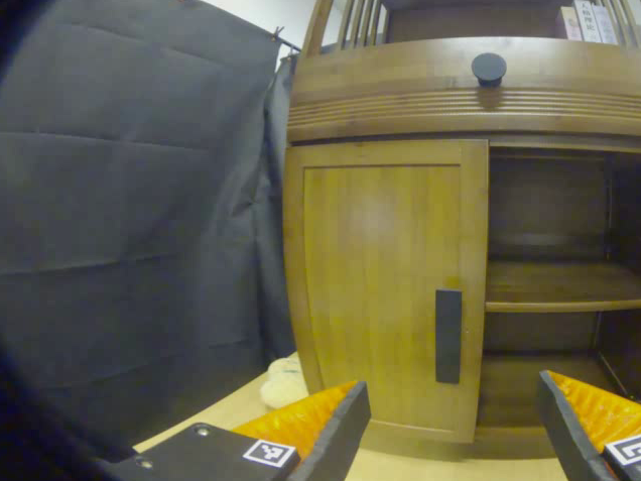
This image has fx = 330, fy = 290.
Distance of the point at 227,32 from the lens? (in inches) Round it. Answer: Approximately 47 inches
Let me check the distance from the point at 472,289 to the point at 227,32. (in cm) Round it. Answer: Approximately 157 centimeters
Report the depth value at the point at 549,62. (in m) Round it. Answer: Approximately 0.27 meters
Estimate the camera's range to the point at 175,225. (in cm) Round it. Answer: Approximately 112 centimeters
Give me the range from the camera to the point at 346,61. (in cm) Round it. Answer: Approximately 41 centimeters
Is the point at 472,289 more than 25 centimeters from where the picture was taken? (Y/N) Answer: Y
